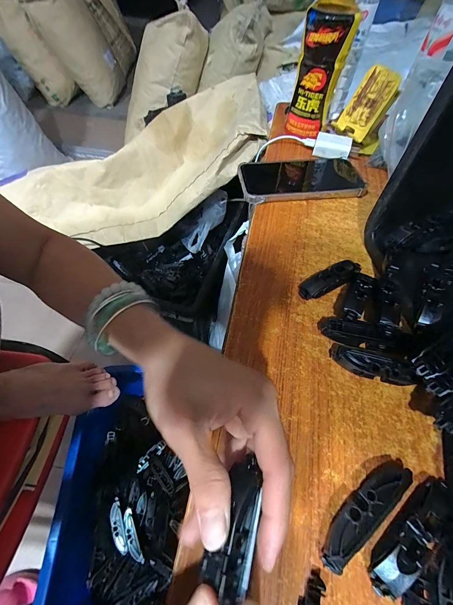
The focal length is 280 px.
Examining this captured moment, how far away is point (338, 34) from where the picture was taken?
1.135ft

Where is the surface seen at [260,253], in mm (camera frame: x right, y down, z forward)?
(39, -56, 320)

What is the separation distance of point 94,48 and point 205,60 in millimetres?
1053

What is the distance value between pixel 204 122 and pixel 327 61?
0.409 m

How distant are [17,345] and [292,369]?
17.72 inches

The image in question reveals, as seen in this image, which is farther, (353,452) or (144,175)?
(144,175)

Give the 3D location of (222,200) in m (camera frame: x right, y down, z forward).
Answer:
(-0.013, -0.288, 0.789)

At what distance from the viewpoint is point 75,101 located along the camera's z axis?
6.040ft

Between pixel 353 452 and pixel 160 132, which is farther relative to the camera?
pixel 160 132

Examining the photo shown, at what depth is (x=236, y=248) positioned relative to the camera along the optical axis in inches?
28.08

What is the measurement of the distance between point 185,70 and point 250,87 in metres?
0.753

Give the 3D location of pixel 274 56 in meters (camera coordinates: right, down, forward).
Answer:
(0.183, -0.931, 1.057)

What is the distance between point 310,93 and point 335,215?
201mm

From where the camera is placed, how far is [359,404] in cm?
22.8

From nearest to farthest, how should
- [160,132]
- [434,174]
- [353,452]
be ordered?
1. [353,452]
2. [434,174]
3. [160,132]

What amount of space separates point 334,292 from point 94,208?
69.5 cm

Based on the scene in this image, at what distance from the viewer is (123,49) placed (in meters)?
2.009

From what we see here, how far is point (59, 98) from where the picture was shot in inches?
71.94

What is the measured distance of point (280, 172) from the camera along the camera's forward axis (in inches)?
20.79

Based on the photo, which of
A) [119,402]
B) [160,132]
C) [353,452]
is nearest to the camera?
[353,452]

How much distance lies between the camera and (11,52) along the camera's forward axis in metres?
1.691

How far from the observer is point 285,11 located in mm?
1405

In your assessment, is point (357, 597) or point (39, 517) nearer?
point (357, 597)
